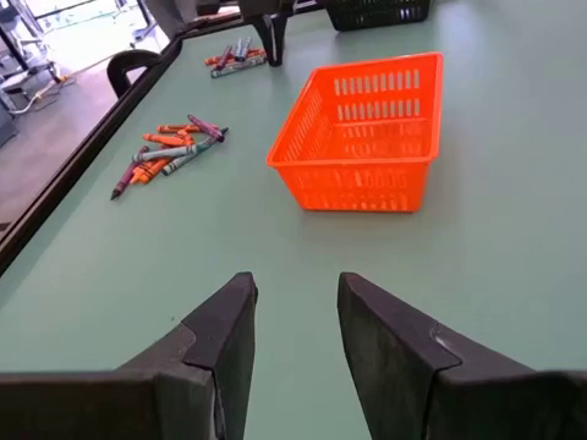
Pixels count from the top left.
How far away along the pointing direction is the orange tray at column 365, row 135 from the gripper fingertips?

28.5 centimeters

How far to the side of the end effector does the orange tray lie?

8.9 centimeters to the right

Measure how far the orange tray sits above or below the gripper's centerline in the wrist view.

0.6 centimeters up

